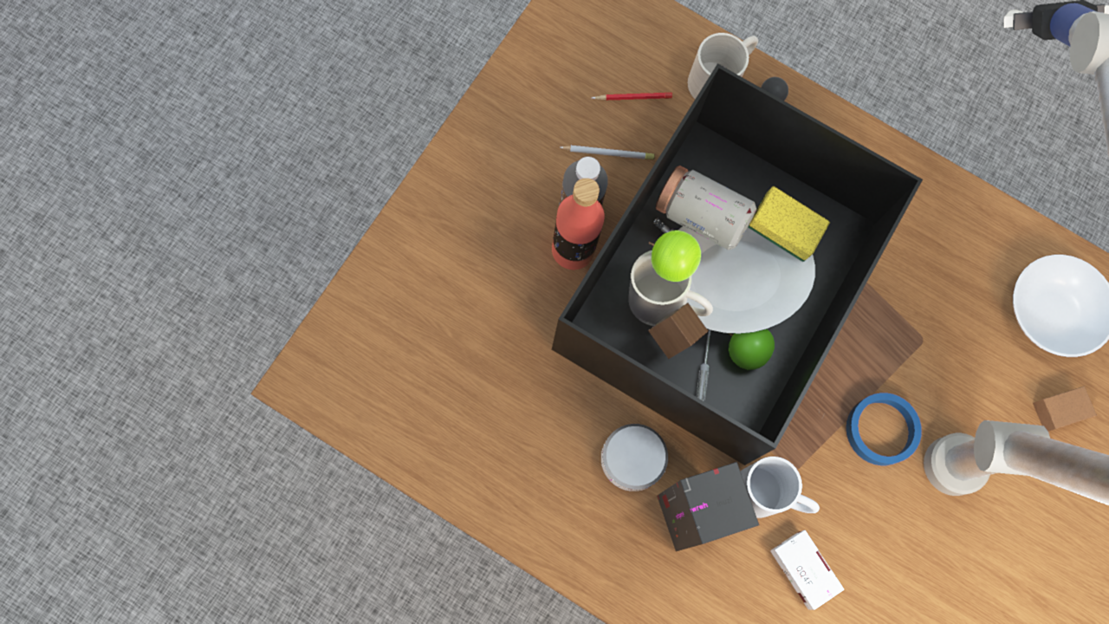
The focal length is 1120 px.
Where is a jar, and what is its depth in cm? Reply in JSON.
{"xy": [705, 207], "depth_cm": 144.9}
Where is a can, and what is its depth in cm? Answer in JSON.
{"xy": [634, 457], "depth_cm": 145.1}
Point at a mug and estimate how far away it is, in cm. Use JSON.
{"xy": [775, 487], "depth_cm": 148.1}
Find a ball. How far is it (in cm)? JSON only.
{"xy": [776, 87], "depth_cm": 158.8}
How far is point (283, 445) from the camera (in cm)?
232.8
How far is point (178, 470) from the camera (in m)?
2.31
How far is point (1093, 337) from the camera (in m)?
1.54
